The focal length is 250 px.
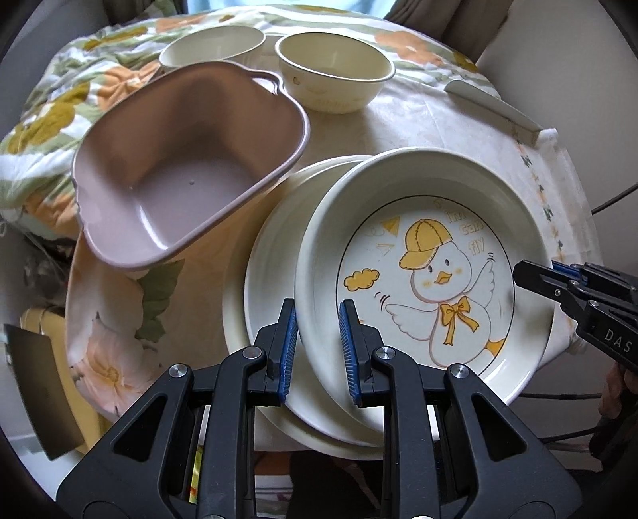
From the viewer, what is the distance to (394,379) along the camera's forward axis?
0.06 meters

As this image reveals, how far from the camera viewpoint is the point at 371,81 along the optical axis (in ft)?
0.53

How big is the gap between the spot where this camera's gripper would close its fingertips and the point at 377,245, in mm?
49

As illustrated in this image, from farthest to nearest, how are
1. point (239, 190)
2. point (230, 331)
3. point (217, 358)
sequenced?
point (239, 190)
point (217, 358)
point (230, 331)

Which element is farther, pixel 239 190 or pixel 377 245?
pixel 239 190

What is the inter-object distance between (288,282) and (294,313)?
0.02 m

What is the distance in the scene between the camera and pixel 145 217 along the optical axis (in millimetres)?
152

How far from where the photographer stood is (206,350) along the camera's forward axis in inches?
5.24

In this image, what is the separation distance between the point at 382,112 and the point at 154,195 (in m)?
0.23

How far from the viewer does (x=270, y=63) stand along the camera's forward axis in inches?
9.03

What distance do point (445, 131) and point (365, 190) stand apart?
194 millimetres

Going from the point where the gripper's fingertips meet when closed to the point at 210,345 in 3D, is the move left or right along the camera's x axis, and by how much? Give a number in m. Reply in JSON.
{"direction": "left", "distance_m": 0.067}

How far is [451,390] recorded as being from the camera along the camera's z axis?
5.7 cm

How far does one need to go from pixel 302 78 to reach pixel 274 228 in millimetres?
130

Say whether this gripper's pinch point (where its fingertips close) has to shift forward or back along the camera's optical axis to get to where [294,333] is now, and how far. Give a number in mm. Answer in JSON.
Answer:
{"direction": "back", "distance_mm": 34}

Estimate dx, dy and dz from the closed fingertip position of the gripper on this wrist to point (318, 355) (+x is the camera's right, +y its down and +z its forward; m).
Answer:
(0.000, 0.011, -0.035)

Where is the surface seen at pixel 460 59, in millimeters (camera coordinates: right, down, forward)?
(684, -899, 778)

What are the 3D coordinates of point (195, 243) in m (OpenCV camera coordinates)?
(-0.085, -0.002, 0.155)

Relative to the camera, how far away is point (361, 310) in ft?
0.42

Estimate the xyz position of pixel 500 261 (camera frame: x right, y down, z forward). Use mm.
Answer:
(125, 10, 135)

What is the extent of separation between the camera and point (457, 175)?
0.454 feet

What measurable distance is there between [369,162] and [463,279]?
91 millimetres

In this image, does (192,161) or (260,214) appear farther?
(192,161)

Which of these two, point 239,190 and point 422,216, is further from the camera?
point 239,190

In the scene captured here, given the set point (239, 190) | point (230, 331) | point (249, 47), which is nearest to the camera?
point (230, 331)

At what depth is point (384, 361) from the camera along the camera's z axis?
0.235 ft

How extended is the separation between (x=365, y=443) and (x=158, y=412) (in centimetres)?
9.0
